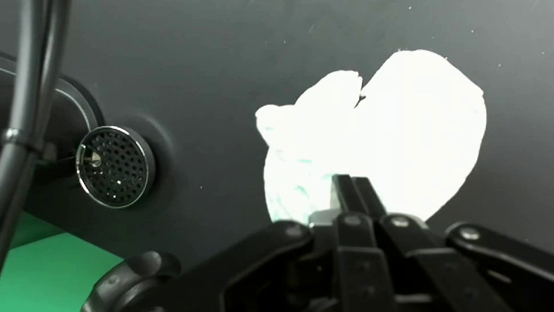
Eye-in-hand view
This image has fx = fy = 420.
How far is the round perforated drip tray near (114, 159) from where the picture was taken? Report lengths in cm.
46.0

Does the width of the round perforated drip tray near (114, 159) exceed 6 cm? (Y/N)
Y.

